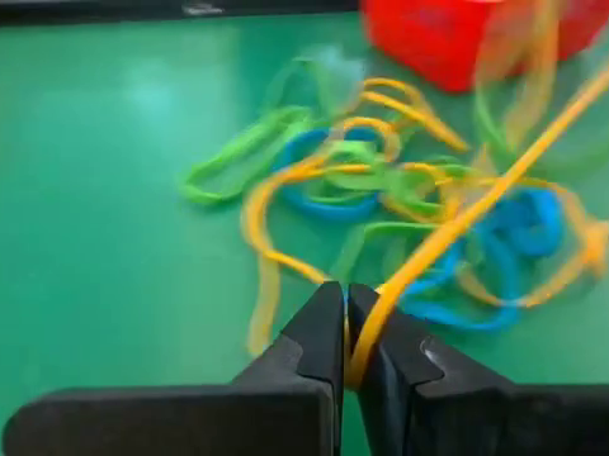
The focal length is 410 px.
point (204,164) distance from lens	19 centimeters
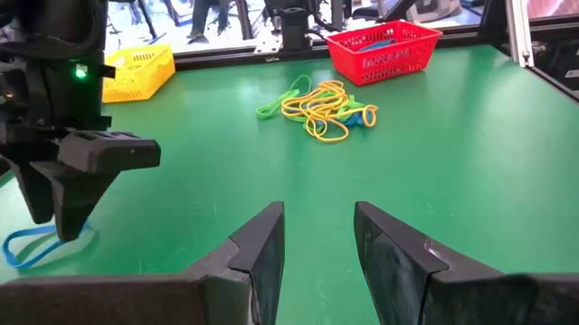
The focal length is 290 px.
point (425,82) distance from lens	44 centimeters
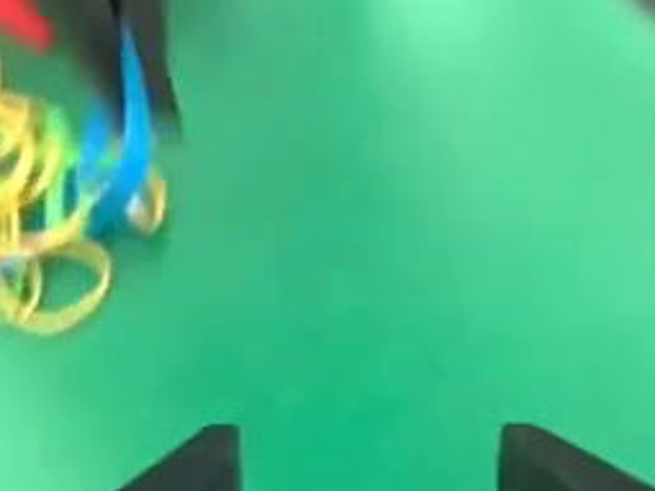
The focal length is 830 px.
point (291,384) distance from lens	30 centimeters
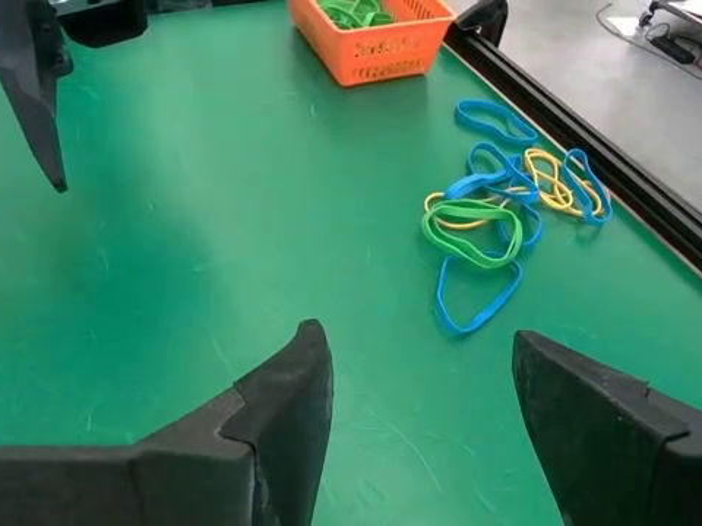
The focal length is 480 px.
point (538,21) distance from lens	255 centimeters
